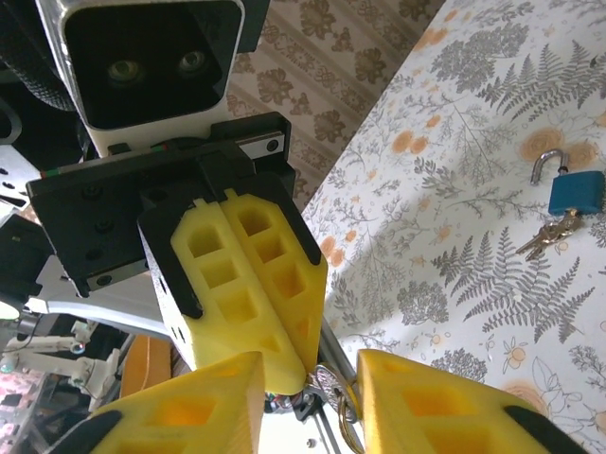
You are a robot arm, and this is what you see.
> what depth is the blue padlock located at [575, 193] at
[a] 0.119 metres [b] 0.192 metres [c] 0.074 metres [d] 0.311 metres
[d] 0.311 metres
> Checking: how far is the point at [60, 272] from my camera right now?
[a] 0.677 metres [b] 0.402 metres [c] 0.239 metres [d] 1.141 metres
[b] 0.402 metres
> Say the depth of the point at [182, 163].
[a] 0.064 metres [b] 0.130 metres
[b] 0.130 metres
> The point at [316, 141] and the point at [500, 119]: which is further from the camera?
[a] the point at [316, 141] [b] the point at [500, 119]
[a] the point at [316, 141]
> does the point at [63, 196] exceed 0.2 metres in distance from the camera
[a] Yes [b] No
[b] No
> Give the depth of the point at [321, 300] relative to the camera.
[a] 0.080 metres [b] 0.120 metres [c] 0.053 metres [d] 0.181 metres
[b] 0.120 metres
